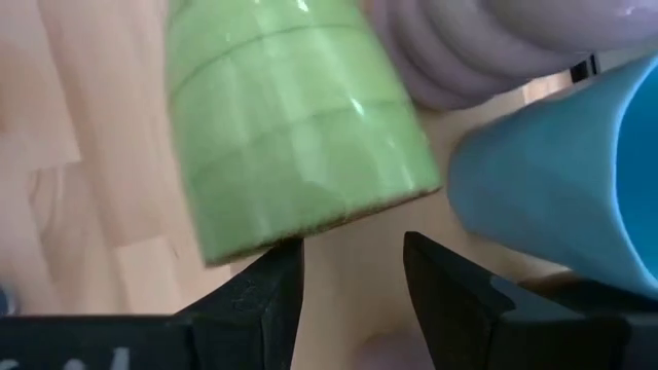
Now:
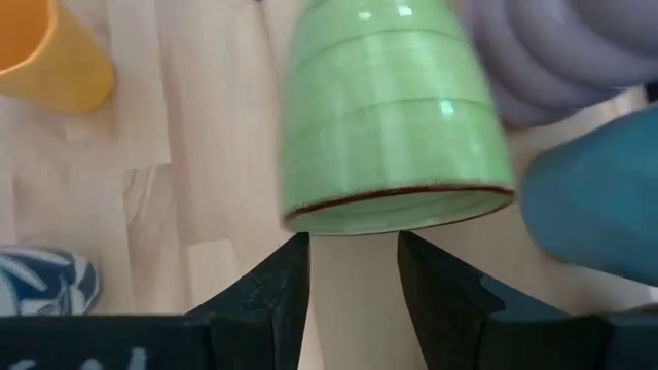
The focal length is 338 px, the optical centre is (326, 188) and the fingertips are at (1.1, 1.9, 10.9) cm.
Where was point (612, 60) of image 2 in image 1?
[527, 54]
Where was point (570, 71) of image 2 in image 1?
[486, 64]
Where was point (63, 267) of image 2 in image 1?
out of view
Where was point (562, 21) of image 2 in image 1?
[478, 18]
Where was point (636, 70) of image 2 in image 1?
[551, 63]
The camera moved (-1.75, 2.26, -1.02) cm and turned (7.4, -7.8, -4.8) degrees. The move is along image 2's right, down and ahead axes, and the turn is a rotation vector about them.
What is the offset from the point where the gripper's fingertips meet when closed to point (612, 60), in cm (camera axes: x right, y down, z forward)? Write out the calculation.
Match in image 1: (527, 54)
Lens distortion: small
With the camera's turn undone = (527, 54) rotated by (-7.4, 7.8, 4.8) degrees = (595, 112)
Shift in y = 112 - 60 = 52 px
Pixels from centre = 112 - 188 = -76 px
Depth = (focal length * move down - pixels from centre * move ahead) / shift = (338 * 2.26 - (-76) * (-1.02)) / 52 = (763.88 - 77.52) / 52 = 686.36 / 52 = 13.2 cm
Right of the camera: about 11.3 cm
Down from the camera: about -5.1 cm
From the fingertips = (right, down, depth) - fingertips = (11.3, -5.1, 13.2) - (1.1, 1.9, 10.9) = (10.2, -7.0, 2.3) cm
Between the fingers? no
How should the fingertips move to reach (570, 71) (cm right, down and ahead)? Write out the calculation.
Match in image 1: (486, 64)
Lens distortion: small
With the camera's turn undone = (486, 64) rotated by (-7.4, 7.8, 4.8) degrees = (548, 120)
Shift in y = 120 - 71 = 49 px
Pixels from centre = 120 - 188 = -68 px
Depth = (focal length * move down - pixels from centre * move ahead) / shift = (338 * 2.26 - (-68) * (-1.02)) / 49 = (763.88 - 69.36) / 49 = 694.52 / 49 = 14.2 cm
Right of the camera: about 10.4 cm
Down from the camera: about -5.0 cm
From the fingertips = (right, down, depth) - fingertips = (10.4, -5.0, 14.2) - (1.1, 1.9, 10.9) = (9.3, -6.9, 3.3) cm
Between the fingers? no
